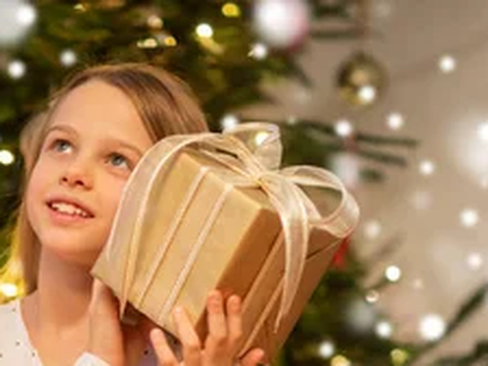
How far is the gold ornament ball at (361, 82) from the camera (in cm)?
517.7
